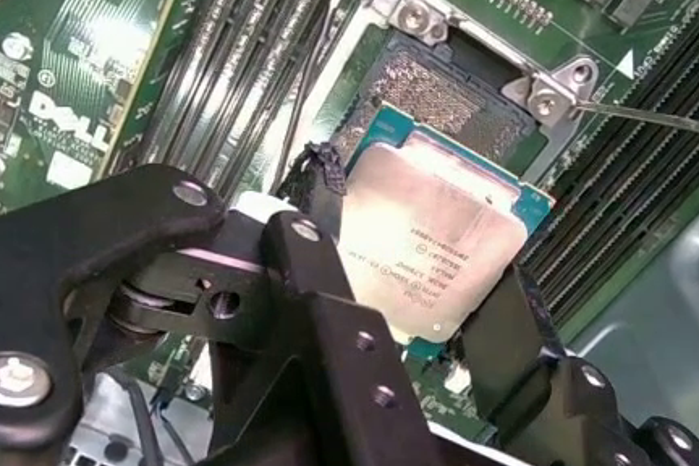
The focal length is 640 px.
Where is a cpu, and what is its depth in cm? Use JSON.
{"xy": [437, 237], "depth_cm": 14.8}
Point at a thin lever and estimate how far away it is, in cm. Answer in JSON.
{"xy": [677, 120], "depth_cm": 14.7}
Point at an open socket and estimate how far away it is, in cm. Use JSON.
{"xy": [449, 86], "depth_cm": 19.2}
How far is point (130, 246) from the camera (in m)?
0.09
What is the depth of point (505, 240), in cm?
14.9
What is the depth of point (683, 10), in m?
0.18
